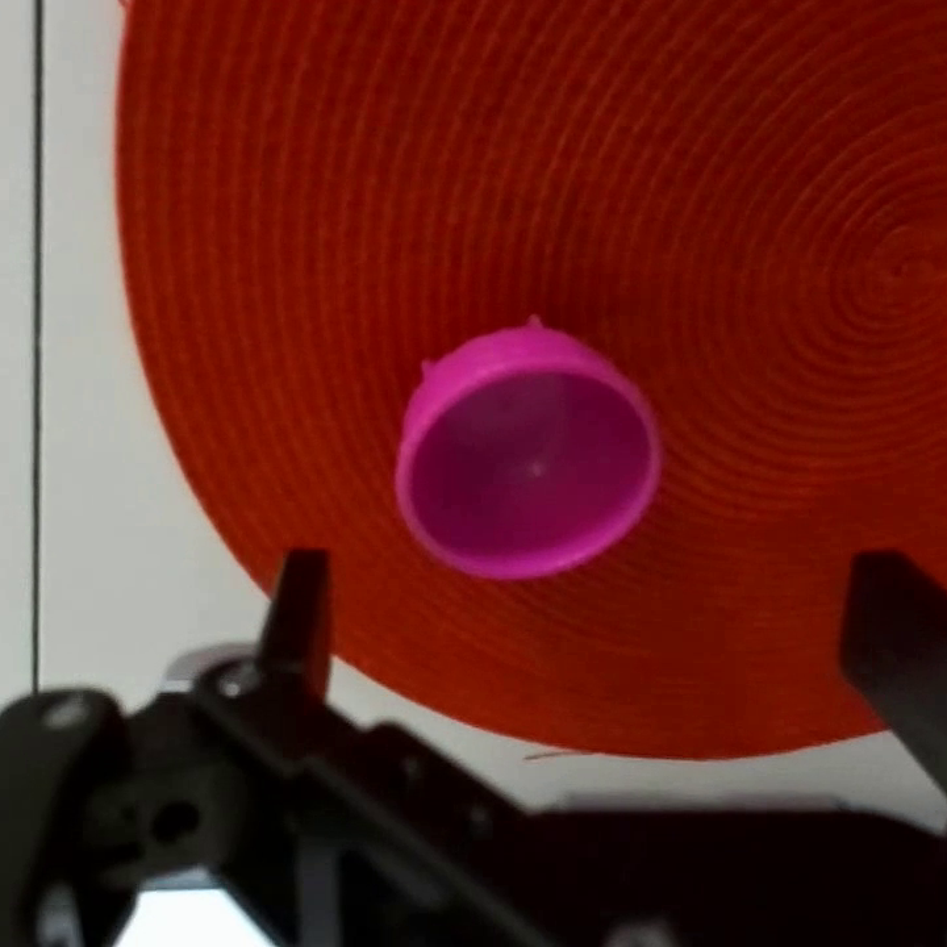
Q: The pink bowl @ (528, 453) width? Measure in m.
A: roughly 0.06m
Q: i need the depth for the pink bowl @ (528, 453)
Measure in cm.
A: Somewhere near 24cm.
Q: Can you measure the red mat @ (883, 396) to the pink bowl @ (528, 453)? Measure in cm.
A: approx 10cm
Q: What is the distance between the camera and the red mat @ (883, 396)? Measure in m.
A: It's about 0.25m away.
